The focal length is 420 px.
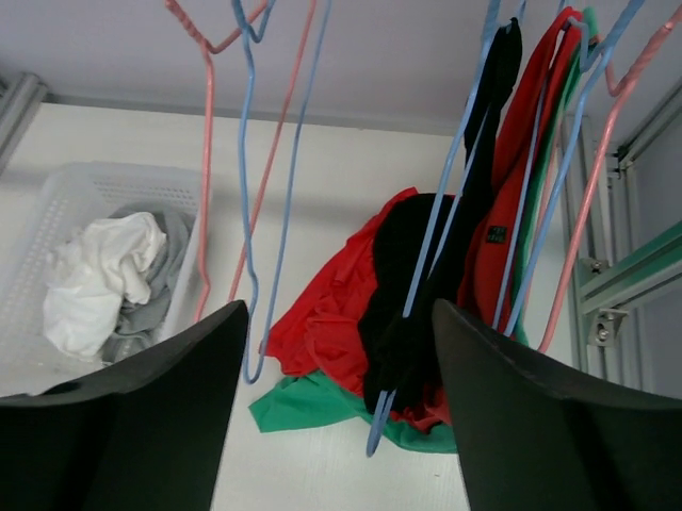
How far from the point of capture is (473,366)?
0.350ft

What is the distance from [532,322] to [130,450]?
59.7 centimetres

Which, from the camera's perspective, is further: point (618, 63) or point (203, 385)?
point (618, 63)

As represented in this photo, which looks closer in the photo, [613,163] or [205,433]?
[205,433]

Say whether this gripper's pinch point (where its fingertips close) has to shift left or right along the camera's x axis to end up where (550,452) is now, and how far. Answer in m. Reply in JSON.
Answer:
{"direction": "right", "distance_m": 0.035}

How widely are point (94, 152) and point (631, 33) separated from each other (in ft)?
2.84

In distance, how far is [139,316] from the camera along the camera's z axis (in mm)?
596

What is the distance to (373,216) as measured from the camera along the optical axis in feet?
2.13

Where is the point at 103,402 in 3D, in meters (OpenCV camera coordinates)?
(-0.037, 0.022, 0.063)

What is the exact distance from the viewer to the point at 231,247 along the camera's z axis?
0.67 metres

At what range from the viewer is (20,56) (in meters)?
0.76

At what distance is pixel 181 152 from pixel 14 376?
430 millimetres

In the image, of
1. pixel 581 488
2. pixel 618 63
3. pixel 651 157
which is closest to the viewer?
pixel 581 488

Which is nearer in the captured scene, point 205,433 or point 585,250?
point 205,433

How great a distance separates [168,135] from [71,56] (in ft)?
0.70

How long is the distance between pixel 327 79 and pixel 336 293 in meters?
0.36

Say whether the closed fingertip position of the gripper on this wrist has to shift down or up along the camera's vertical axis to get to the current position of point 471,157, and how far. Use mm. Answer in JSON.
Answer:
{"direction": "up", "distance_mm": 104}

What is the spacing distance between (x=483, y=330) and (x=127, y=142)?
0.83m

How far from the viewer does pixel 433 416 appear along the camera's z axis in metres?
0.39

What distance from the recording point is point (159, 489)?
0.269 feet

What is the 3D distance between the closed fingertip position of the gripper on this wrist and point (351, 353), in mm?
374

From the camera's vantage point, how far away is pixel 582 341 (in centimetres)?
54.1

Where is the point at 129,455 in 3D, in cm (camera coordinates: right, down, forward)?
(-3.6, 3.3, 7.0)

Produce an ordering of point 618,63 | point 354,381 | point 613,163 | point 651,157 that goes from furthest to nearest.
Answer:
point 613,163 > point 651,157 > point 618,63 > point 354,381

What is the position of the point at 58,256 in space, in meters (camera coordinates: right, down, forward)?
(-0.401, -0.007, 0.581)

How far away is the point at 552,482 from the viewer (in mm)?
68

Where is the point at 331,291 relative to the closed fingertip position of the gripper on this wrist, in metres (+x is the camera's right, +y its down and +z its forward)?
(-0.013, 0.026, 0.454)
